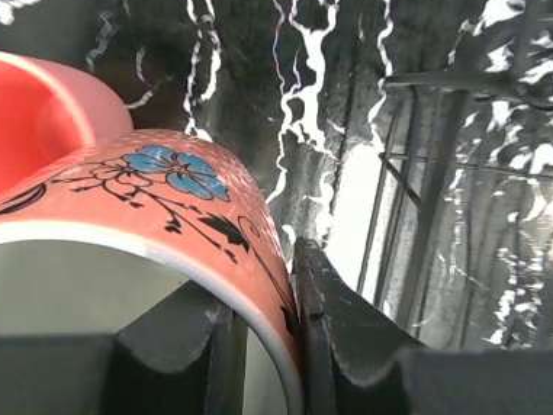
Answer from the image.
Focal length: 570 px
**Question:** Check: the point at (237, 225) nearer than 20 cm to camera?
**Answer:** Yes

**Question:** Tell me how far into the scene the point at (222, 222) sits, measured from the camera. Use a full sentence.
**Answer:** The camera is separated from the point at (222, 222) by 11.4 cm.

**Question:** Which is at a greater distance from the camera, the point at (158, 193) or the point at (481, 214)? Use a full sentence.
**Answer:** Comparing the point at (158, 193) with the point at (481, 214), the object at greater depth is the point at (481, 214).

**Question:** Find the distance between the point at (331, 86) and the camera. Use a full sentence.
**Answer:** The camera is separated from the point at (331, 86) by 29.3 cm.

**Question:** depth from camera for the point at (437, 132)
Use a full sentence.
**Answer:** Relative to the camera, the point at (437, 132) sits at a depth of 29.8 cm.

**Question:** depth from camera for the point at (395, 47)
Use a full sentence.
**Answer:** The z-distance from the camera to the point at (395, 47) is 28.8 cm.

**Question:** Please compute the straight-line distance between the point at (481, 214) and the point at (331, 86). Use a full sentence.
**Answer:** The 3D distance between the point at (481, 214) and the point at (331, 86) comes to 10.8 cm.

